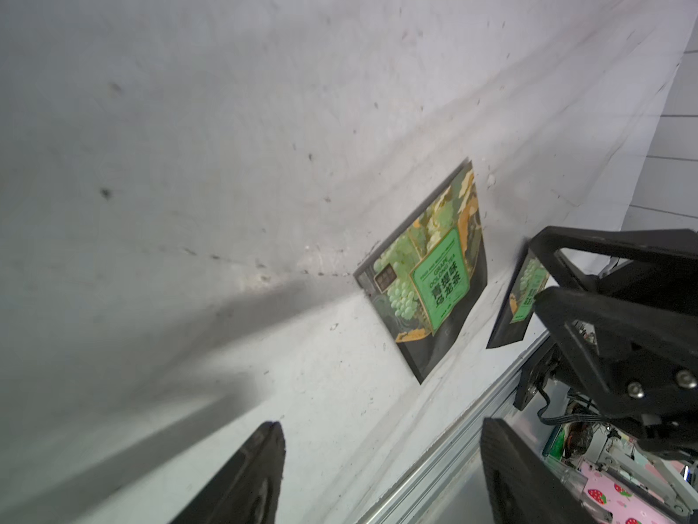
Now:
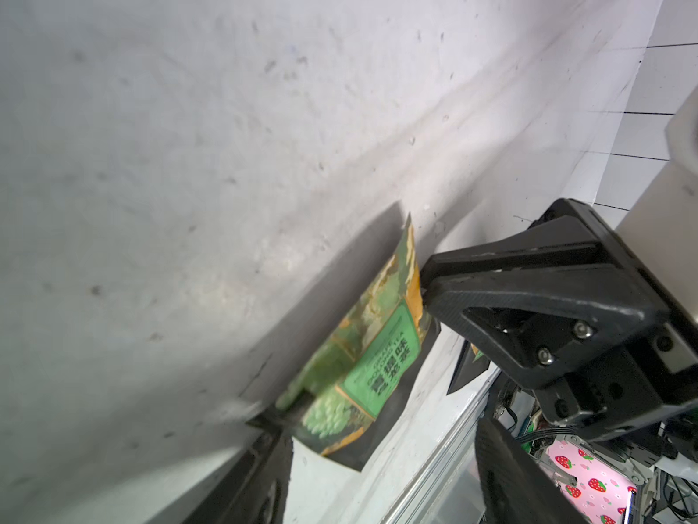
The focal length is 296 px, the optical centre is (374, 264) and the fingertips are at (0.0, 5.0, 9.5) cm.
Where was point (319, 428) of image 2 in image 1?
[396, 305]
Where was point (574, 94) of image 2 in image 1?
[608, 86]
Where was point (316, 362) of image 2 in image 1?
[397, 247]
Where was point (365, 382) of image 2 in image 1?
[427, 284]
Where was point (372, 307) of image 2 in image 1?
[434, 221]
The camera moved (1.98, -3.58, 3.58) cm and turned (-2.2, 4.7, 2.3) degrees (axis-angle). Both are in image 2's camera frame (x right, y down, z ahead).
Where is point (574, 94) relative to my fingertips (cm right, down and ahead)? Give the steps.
Match in image 1: (608, 86)
Lens distortion: small, but non-square pixels can throw off triangulation
Depth ≈ 20.1 cm
Right of the camera ≈ 13.6 cm
Down from the camera ≈ -10.9 cm
Offset = (right, down, depth) - fingertips = (13.6, -10.9, 20.1) - (0.0, 5.0, 9.5) = (13.6, -15.9, 10.6) cm
Between the fingers? no
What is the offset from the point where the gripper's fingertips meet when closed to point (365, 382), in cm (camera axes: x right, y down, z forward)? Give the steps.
Match in image 1: (427, 284)
Lens distortion: small
Corrected for the turn = (427, 284) rotated by (2.2, -4.7, -2.3) degrees = (403, 271)
Disparity in y = 271 - 382 = -111 px
Pixels from centre = 271 - 264 = 7 px
Depth = (focal length × move down - pixels from centre × move ahead) / disparity = (296 × (-3.58) - 7 × 3.58) / (-111) = (-1059.68 - 25.06) / (-111) = -1084.74 / (-111) = 9.8 cm
Right of the camera ≈ -0.3 cm
Down from the camera ≈ 3.7 cm
Offset = (right, down, depth) - fingertips = (-0.3, 3.7, 9.8) - (0.0, 5.0, 9.5) = (-0.3, -1.3, 0.3) cm
Between the fingers? maybe
